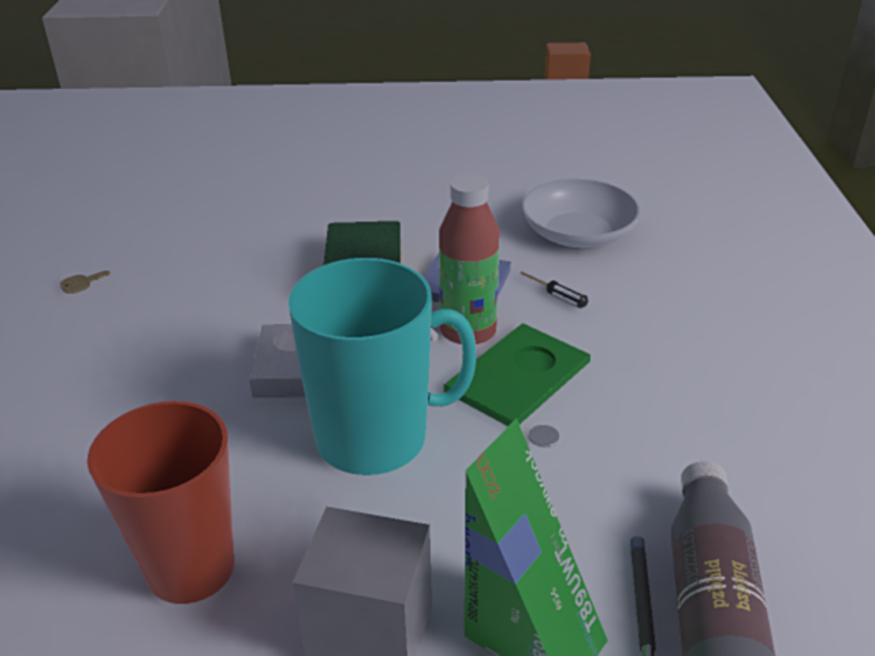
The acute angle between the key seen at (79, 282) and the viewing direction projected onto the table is 55 degrees.
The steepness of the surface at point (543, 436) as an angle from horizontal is 0 degrees.
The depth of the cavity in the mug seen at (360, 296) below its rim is 0.120 m.
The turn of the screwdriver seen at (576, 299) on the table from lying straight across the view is 43 degrees.
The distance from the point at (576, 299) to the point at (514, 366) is 0.110 m.
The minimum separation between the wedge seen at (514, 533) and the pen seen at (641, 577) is 0.018 m.
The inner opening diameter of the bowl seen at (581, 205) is 0.112 m.
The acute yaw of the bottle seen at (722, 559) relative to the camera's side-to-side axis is 83 degrees.
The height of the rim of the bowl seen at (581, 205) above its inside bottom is 0.027 m.
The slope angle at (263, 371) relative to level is 0 degrees.
